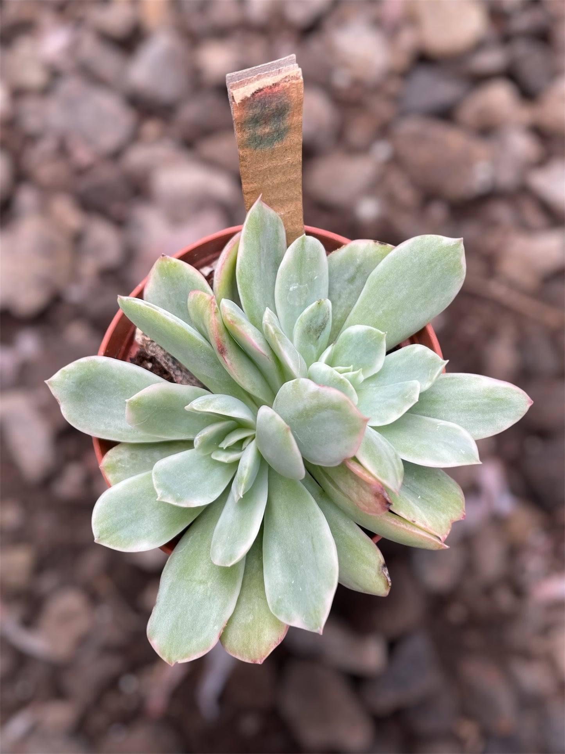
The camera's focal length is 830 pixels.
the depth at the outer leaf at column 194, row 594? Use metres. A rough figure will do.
Roughly 0.21 m.
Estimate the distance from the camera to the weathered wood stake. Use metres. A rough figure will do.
About 0.22 m from the camera.
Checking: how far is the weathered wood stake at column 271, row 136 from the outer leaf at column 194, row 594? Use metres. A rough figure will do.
Roughly 0.12 m in a straight line.
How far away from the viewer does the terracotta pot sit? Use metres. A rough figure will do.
Its depth is about 0.26 m.
